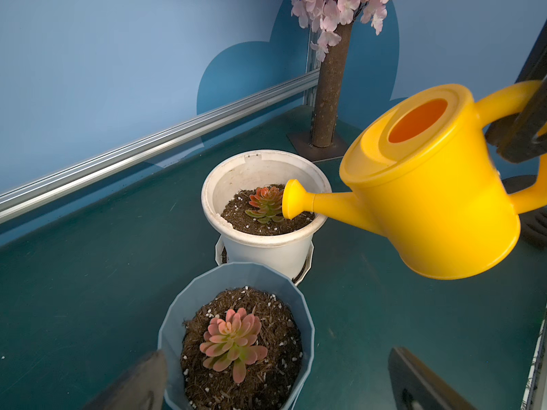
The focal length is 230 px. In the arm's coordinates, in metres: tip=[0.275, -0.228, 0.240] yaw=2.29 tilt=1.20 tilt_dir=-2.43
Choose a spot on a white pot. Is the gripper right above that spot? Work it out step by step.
White pot: at (263, 251)
Where the gripper would land: (274, 408)
Error right in the image ~ -0.014 m
Error up in the image ~ 0.122 m
Image right, in the arm's axes = (cos(yaw), sin(yaw)) = (cos(2.29), sin(2.29)) = (-0.659, 0.752)
Image up, in the arm's axes = (-sin(yaw), cos(yaw)) = (-0.752, -0.659)
Move = error right * image right + error up * image up = -0.014 * (-0.659, 0.752) + 0.122 * (-0.752, -0.659) = (-0.083, -0.091) m
Goal = tip + move = (0.275, -0.228) + (-0.083, -0.091) = (0.192, -0.319) m
Distance to move = sqrt((-0.083)**2 + (-0.091)**2) = 0.123 m
Lined up (within 0.02 m)? 0.123 >= 0.02, so no
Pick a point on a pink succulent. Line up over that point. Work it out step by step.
Pink succulent: at (232, 340)
Where the gripper would land: (274, 408)
Error right in the image ~ -0.040 m
Error up in the image ~ 0.041 m
Image right, in the arm's axes = (cos(yaw), sin(yaw)) = (cos(2.29), sin(2.29)) = (-0.659, 0.752)
Image up, in the arm's axes = (-sin(yaw), cos(yaw)) = (-0.752, -0.659)
Move = error right * image right + error up * image up = -0.040 * (-0.659, 0.752) + 0.041 * (-0.752, -0.659) = (-0.004, -0.057) m
Goal = tip + move = (0.275, -0.228) + (-0.004, -0.057) = (0.271, -0.285) m
Distance to move = sqrt((-0.004)**2 + (-0.057)**2) = 0.057 m
Lined up before moving (within 0.02 m)? 0.057 >= 0.02, so no
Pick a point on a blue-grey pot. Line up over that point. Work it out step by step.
Blue-grey pot: at (174, 319)
Where the gripper would land: (274, 408)
Error right in the image ~ -0.096 m
Error up in the image ~ 0.055 m
Image right, in the arm's axes = (cos(yaw), sin(yaw)) = (cos(2.29), sin(2.29)) = (-0.659, 0.752)
Image up, in the arm's axes = (-sin(yaw), cos(yaw)) = (-0.752, -0.659)
Move = error right * image right + error up * image up = -0.096 * (-0.659, 0.752) + 0.055 * (-0.752, -0.659) = (0.022, -0.108) m
Goal = tip + move = (0.275, -0.228) + (0.022, -0.108) = (0.297, -0.336) m
Distance to move = sqrt(0.022**2 + (-0.108)**2) = 0.110 m
Lined up before moving (within 0.02 m)? 0.110 >= 0.02, so no
